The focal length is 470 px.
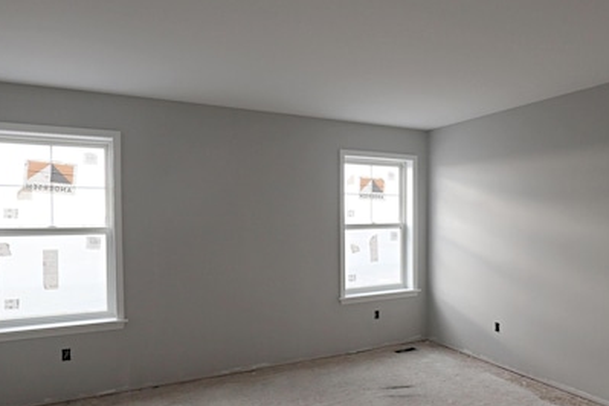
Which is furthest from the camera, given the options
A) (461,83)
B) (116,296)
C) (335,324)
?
(335,324)

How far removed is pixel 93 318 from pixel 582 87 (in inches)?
174

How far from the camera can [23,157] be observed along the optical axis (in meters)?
4.10

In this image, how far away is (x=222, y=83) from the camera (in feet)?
12.5

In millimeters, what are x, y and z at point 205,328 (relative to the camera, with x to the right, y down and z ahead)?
(-882, 1160, 4459)

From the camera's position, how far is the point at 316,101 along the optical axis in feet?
14.0

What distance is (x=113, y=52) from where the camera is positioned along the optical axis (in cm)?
319

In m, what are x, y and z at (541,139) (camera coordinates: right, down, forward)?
(2.11, -0.57, 3.98)

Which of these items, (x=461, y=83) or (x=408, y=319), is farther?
(x=408, y=319)

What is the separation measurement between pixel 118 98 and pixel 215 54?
4.89 feet

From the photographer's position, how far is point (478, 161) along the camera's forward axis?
470 centimetres

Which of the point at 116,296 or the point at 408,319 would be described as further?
the point at 408,319

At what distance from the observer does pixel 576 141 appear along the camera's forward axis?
3.65 m

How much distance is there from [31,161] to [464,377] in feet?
13.3

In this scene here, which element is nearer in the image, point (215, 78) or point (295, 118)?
point (215, 78)

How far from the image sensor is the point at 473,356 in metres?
4.67

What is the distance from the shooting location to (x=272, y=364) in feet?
15.4

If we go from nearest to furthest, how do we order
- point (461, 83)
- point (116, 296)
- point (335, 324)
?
point (461, 83) → point (116, 296) → point (335, 324)

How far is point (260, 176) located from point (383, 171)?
59.8 inches

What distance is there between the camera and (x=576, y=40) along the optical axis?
8.61 ft

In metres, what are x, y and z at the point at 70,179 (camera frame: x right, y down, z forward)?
(-1.88, -0.18, 4.22)

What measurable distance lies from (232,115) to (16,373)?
2.71m

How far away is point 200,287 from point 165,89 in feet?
5.70
